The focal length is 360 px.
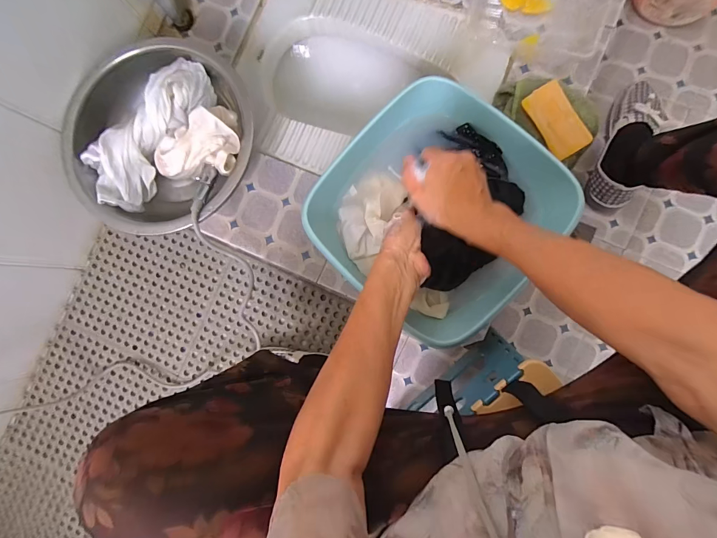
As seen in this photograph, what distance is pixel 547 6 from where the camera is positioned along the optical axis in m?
0.622

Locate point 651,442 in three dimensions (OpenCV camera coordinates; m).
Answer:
(0.222, 0.132, 0.273)

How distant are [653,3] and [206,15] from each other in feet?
2.814

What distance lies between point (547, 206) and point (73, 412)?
1.027m

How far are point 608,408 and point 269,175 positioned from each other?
0.605 metres

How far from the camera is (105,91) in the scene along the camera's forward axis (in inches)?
24.94

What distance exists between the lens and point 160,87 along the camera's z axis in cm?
57.8

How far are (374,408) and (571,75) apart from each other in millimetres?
650

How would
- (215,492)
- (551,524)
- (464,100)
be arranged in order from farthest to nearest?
(464,100), (215,492), (551,524)

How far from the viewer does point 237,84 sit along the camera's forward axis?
1.938ft

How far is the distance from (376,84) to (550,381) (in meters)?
0.682

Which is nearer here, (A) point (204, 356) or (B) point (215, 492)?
(B) point (215, 492)

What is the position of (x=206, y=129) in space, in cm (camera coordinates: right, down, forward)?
(-23.9, -21.9, 56.9)

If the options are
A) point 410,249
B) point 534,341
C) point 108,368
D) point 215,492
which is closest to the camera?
point 215,492

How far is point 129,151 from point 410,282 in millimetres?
522

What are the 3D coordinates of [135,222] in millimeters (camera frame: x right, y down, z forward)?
(-374, -78, 608)

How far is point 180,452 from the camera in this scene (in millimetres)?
307

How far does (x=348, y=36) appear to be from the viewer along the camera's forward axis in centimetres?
70.9

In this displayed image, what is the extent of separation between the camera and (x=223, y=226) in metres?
0.675

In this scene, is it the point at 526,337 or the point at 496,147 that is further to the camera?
the point at 526,337

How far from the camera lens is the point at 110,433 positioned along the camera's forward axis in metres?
0.316

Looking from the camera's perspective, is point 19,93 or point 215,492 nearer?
point 215,492

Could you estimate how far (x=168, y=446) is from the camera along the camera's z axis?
307 millimetres
